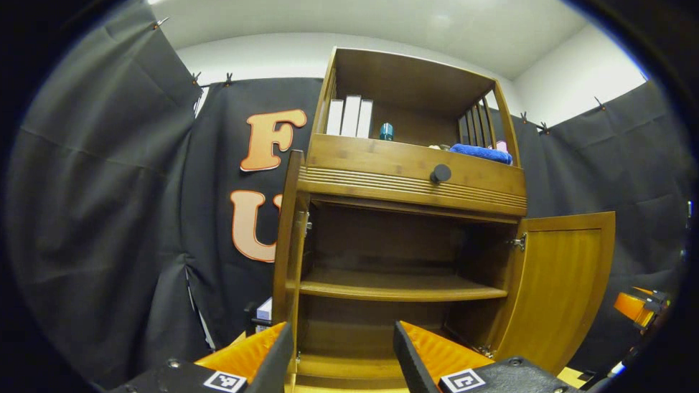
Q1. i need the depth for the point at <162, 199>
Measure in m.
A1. Somewhere near 0.703 m.

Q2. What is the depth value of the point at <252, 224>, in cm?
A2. Looks like 86.4 cm.

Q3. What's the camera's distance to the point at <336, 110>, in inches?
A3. It's about 24.9 in away.

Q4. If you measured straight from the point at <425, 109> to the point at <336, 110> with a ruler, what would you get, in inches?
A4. Around 20.5 in.

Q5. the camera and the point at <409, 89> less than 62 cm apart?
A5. no

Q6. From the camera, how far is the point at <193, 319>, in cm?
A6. The point at <193, 319> sits about 70.5 cm away.

